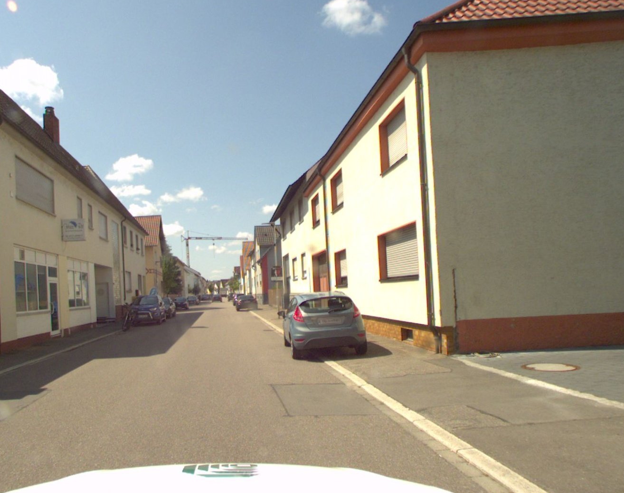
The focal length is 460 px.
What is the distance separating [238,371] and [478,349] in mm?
4833

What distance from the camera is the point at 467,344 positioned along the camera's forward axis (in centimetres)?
993

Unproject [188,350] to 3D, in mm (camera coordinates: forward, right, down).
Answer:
(11893, -3373, 2768)

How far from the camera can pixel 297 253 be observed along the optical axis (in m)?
28.9

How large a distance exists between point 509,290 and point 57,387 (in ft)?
29.2

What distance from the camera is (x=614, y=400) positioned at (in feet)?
20.3

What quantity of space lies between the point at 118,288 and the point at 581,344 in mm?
24232

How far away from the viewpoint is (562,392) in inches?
264

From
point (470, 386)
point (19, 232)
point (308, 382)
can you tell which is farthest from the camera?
point (19, 232)

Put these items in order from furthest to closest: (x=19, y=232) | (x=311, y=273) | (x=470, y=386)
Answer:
(x=311, y=273) > (x=19, y=232) > (x=470, y=386)

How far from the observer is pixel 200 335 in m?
16.4

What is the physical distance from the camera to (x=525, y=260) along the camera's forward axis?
10.3m

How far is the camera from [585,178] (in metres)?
10.7

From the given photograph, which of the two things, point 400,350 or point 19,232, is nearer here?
point 400,350

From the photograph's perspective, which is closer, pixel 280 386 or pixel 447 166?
pixel 280 386

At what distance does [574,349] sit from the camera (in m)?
9.93

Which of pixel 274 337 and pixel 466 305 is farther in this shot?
pixel 274 337

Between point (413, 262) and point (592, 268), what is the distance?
10.8 ft

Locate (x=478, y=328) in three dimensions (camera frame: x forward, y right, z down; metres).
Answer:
(10.03, 3.18, 1.67)

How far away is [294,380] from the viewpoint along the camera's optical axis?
789cm

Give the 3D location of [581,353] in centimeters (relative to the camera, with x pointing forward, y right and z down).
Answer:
(948, 473, 198)

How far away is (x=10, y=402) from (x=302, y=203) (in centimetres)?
2085

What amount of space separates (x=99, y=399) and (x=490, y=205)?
8.31 m
